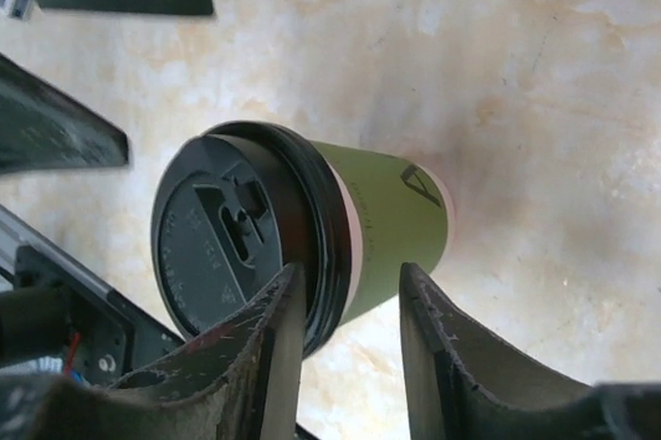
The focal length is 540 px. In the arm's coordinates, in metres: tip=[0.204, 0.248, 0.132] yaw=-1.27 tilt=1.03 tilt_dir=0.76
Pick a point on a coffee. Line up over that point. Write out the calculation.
Coffee: pixel (302, 225)
Where the gripper would land: (511, 244)
Error right in the picture ≈ -0.019 m
Error up in the picture ≈ 0.012 m
Picture right, in the arm's axes = (cos(yaw), sin(yaw)) = (cos(-1.27), sin(-1.27)) = (0.296, -0.955)
Picture up, in the arm's axes = (-sin(yaw), cos(yaw)) = (0.955, 0.296)
Move = error right * picture right + error up * picture up = -0.019 * (0.296, -0.955) + 0.012 * (0.955, 0.296) = (0.006, 0.022) m
Target = tip + move = (0.204, 0.248) + (0.006, 0.022) = (0.210, 0.270) m
Length of the move = sqrt(0.006^2 + 0.022^2) = 0.023 m
Already lined up (within 0.02 m)? 0.023 >= 0.02, so no
